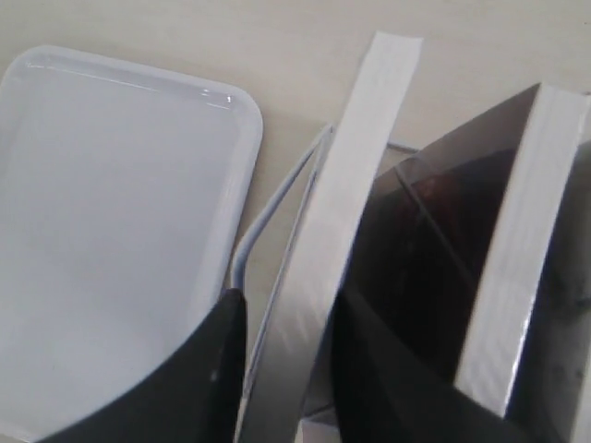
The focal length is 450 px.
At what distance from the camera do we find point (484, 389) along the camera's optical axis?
8.8 cm

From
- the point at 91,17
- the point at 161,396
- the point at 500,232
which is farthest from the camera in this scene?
the point at 91,17

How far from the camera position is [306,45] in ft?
1.087

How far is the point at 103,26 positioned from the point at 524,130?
0.332m

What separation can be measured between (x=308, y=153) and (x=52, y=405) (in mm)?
238

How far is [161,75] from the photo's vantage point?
0.330 metres

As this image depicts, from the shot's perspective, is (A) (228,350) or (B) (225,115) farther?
(B) (225,115)

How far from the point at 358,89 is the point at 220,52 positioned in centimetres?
25.6

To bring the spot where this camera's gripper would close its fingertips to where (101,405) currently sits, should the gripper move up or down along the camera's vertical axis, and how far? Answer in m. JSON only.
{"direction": "down", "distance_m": 0.099}

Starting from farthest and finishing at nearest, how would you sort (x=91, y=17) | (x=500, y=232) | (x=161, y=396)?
(x=91, y=17)
(x=500, y=232)
(x=161, y=396)

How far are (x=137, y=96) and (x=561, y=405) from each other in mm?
312

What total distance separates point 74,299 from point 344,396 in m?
0.263

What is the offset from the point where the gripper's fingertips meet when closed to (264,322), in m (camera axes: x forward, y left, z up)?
(0.183, 0.019, -0.048)

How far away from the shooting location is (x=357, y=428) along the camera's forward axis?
0.292 ft

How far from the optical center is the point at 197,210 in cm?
31.2

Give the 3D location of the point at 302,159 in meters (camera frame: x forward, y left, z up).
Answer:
(0.317, -0.006, 0.031)

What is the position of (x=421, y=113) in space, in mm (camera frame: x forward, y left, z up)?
(317, -88, 62)

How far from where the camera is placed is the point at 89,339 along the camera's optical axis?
0.998ft

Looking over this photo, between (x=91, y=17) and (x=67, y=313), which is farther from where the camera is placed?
(x=91, y=17)

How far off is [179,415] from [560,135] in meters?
0.092

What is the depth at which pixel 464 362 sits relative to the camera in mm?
90

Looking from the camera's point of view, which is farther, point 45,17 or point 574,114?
point 45,17

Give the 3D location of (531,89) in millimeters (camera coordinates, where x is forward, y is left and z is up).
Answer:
(104, -54, 26)

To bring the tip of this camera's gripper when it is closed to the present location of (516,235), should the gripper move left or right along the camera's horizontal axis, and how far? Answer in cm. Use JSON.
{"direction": "right", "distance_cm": 4.6}

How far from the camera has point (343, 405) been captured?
102 mm

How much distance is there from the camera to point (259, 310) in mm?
306

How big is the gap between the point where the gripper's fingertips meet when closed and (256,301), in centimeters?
19.2
